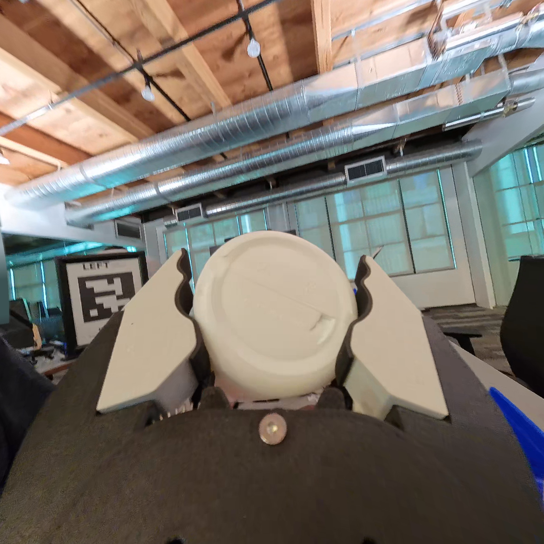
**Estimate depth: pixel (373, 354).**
7.1 cm

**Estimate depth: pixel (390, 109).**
286.6 cm

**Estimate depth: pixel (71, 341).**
71.3 cm

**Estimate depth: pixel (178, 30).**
199.3 cm

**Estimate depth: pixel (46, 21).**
191.0 cm

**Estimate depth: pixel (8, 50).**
183.1 cm

